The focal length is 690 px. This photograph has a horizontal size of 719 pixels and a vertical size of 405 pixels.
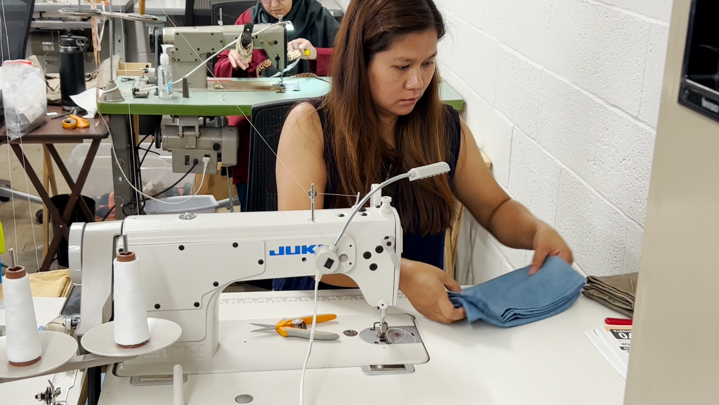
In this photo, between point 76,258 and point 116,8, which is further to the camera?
point 116,8

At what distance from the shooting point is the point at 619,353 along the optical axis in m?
1.14

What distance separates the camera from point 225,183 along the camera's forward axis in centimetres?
325

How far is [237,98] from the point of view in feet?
8.91

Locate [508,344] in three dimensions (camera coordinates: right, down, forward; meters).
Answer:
(0.25, 0.24, 1.18)

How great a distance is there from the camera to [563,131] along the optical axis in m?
1.77

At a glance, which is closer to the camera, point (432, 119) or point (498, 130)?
point (432, 119)

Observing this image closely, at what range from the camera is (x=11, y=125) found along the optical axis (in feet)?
8.23

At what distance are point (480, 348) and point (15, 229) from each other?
274 centimetres

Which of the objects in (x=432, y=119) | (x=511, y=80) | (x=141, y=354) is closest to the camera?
(x=141, y=354)

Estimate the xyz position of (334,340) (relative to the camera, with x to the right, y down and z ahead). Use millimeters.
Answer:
(-42, 231, 1161)

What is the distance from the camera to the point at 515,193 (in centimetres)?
215

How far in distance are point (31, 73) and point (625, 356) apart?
7.19ft

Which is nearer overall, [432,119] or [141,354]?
[141,354]

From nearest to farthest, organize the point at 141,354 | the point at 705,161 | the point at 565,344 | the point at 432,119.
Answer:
the point at 705,161, the point at 141,354, the point at 565,344, the point at 432,119

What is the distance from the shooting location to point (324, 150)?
1.55 metres

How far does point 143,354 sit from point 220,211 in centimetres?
216

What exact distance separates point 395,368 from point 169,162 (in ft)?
10.0

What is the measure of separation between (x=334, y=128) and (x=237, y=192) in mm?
1518

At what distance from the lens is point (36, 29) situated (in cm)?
454

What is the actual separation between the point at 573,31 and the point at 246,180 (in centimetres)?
151

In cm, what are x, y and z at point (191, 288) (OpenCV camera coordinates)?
(-25, 13, 105)

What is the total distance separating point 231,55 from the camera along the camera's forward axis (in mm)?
2971
